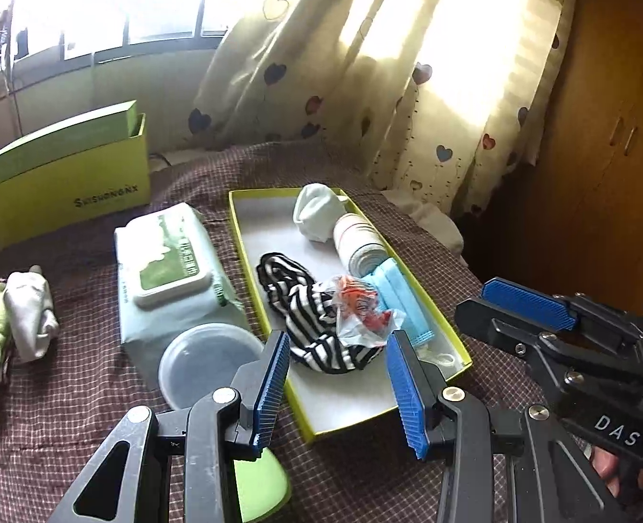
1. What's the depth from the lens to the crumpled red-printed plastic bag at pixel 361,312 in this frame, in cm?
22.7 cm
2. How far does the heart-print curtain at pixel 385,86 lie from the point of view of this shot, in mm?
549 mm
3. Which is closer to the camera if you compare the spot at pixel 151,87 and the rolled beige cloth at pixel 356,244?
the rolled beige cloth at pixel 356,244
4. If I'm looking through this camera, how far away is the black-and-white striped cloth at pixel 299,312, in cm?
23.2 cm
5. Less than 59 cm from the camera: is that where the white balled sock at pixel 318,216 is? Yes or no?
yes
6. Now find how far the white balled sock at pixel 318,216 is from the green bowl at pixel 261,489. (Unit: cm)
27.4 cm
